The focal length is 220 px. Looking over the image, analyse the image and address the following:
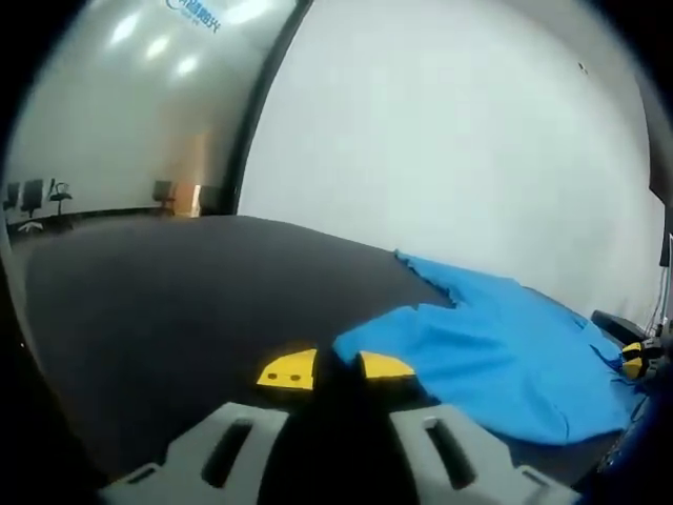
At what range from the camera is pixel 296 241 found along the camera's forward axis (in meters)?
0.435

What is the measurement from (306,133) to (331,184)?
0.199 meters

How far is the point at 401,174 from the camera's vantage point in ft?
2.116

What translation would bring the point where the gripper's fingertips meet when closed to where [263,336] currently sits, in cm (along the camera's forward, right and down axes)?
(0.5, -4.7, 0.3)

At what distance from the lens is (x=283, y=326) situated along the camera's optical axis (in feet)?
0.475

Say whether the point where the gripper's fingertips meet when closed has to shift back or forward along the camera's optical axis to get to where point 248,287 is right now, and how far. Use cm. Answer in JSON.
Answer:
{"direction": "forward", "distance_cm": 6.9}

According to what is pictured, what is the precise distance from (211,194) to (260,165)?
0.626ft

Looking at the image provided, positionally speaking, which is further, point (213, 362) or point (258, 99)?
point (258, 99)

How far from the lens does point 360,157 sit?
0.649 metres

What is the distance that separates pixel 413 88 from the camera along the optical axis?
58.0 centimetres

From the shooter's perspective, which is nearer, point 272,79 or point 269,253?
point 269,253

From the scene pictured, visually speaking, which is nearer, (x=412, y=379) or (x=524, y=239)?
(x=412, y=379)

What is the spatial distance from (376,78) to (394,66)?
0.093m

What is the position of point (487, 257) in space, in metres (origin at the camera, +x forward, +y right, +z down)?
(0.657, 0.514, 0.016)

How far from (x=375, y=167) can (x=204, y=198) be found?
553mm

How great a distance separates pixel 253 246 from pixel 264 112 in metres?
0.605

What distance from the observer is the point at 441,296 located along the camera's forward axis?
11.58 inches

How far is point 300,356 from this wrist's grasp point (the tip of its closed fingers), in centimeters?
2.9

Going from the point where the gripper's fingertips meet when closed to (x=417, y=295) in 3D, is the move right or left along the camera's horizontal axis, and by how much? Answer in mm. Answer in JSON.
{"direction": "right", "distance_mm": 104}

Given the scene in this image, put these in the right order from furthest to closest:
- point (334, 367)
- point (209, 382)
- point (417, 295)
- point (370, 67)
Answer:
point (370, 67) > point (417, 295) > point (334, 367) > point (209, 382)

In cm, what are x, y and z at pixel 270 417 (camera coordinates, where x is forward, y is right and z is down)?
(5.6, -2.3, 5.4)

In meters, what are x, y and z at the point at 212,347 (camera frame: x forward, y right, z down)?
(0.104, -0.073, 0.054)

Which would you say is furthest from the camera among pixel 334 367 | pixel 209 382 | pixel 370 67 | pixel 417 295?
pixel 370 67

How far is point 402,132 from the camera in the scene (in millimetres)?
618

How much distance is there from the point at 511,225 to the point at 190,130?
41.73 inches

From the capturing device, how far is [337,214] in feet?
2.263

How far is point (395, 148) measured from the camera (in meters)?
0.631
